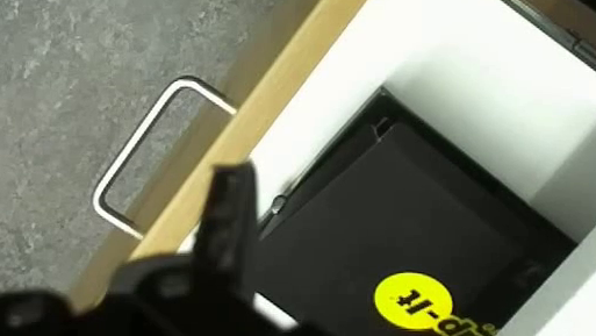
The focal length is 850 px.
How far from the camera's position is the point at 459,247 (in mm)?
527

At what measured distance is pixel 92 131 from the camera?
4.294 feet

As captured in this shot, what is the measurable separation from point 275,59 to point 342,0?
44 millimetres

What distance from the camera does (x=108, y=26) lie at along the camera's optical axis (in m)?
1.246

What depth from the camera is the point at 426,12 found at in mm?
512

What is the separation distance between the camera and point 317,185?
1.721ft

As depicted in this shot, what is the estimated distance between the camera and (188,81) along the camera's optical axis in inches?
19.57

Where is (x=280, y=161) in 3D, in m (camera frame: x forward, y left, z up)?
(0.548, 0.011, 0.005)

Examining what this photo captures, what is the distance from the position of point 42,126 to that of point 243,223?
1229 mm

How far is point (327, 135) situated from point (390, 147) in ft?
0.186

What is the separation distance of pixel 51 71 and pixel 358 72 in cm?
85.2

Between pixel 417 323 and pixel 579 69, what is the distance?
19.2 cm

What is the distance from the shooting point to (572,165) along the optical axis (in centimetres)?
54.2

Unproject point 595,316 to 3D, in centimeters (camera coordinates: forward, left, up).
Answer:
(45.8, -15.8, -7.8)

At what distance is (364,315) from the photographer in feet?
1.834

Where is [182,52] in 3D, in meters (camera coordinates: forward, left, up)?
(1.263, 0.171, 0.172)

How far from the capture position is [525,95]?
1.724 ft
